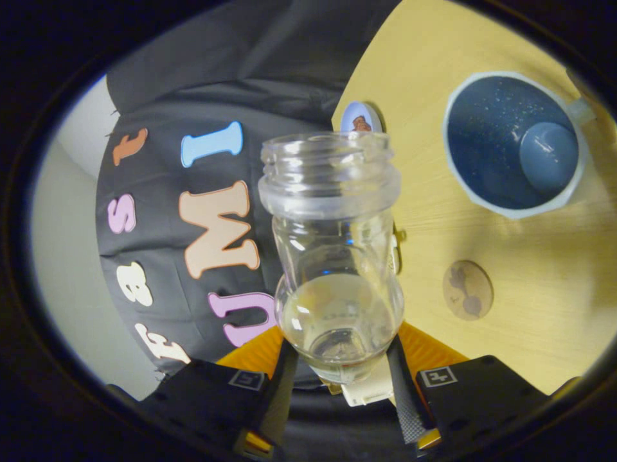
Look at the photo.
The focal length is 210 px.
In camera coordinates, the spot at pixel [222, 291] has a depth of 0.68 meters.
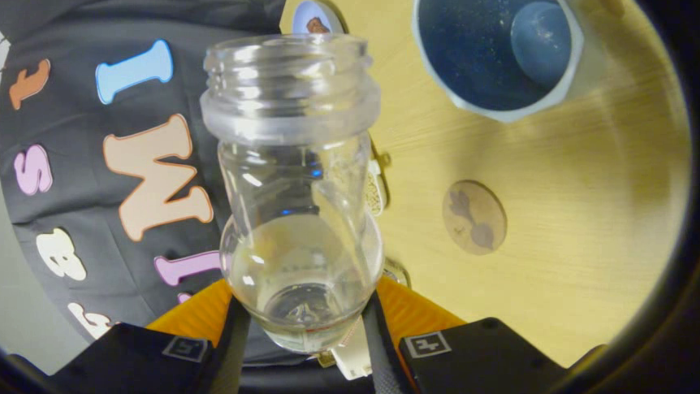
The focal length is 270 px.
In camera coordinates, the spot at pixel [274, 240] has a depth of 0.08 meters.
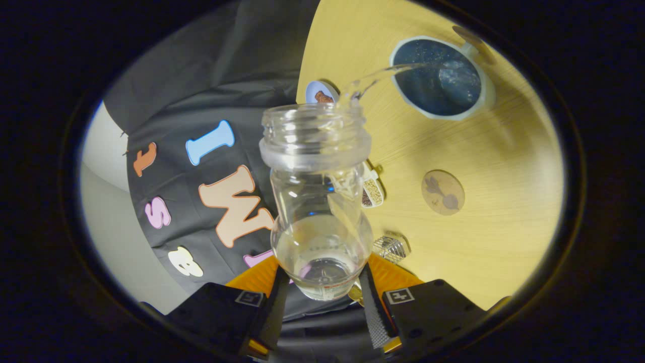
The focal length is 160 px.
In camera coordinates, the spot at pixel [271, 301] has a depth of 0.07 meters.
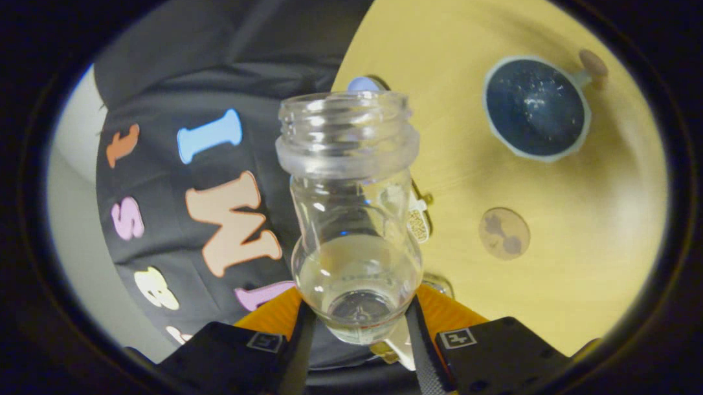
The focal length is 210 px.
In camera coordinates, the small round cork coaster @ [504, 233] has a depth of 0.23 meters.
